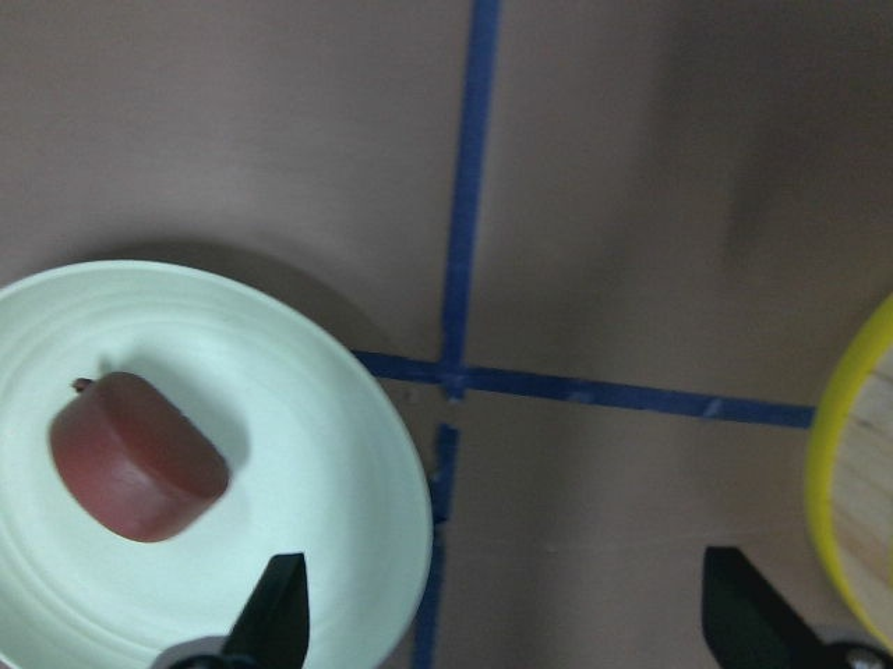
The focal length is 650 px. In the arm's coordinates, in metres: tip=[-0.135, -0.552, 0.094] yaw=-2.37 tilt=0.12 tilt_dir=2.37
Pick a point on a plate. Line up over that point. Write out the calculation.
Plate: pixel (327, 487)
Where the gripper would land: (481, 418)
Gap right in the image ≈ -0.063 m
Gap up in the image ≈ -0.024 m
Image right, in the arm's axes = (cos(yaw), sin(yaw)) = (cos(-2.37), sin(-2.37)) = (-0.717, -0.697)
Image up, in the arm's axes = (-sin(yaw), cos(yaw)) = (0.697, -0.717)
Move = gap right · image right + gap up · image up = -0.063 · (-0.717, -0.697) + (-0.024) · (0.697, -0.717) = (0.028, 0.061) m
Target = tip + move = (-0.135, -0.552) + (0.028, 0.061) = (-0.107, -0.491) m
Distance to move = √(0.028² + 0.061²) = 0.067 m
Lined up before the move (within 0.02 m)? 0.067 ≥ 0.02, so no
